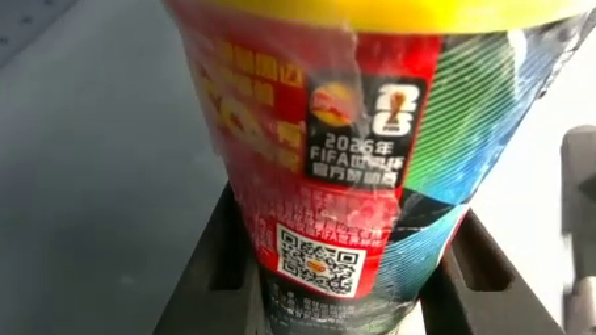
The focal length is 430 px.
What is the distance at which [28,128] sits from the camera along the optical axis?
26.6 cm

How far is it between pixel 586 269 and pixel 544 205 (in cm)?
7.6

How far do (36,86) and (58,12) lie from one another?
0.081 metres

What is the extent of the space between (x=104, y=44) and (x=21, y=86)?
64 mm

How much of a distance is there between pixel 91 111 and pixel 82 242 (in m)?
0.095

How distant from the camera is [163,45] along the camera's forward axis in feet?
1.065

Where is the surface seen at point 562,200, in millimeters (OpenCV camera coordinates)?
(289, 36, 460)

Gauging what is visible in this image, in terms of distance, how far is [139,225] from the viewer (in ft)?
0.772

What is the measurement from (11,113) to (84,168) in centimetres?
6.8

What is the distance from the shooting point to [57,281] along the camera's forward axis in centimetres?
21.3

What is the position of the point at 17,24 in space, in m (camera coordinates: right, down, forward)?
(-0.195, -0.099, 0.301)

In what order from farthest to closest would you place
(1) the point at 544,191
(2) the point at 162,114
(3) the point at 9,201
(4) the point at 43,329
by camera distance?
(1) the point at 544,191 → (2) the point at 162,114 → (3) the point at 9,201 → (4) the point at 43,329

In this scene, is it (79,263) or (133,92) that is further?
(133,92)

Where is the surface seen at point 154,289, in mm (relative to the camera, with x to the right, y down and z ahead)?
(-73, 62, 216)

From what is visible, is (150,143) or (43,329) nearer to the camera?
(43,329)

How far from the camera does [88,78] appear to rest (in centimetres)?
29.7

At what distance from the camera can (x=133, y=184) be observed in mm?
250

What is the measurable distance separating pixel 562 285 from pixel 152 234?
0.389m

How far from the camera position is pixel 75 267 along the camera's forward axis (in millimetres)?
218

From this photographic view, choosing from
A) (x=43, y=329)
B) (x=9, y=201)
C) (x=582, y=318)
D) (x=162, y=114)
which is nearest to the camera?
(x=43, y=329)

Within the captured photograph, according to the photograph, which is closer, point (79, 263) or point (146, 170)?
point (79, 263)

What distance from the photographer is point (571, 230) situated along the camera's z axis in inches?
17.30

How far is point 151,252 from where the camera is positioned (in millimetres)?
227
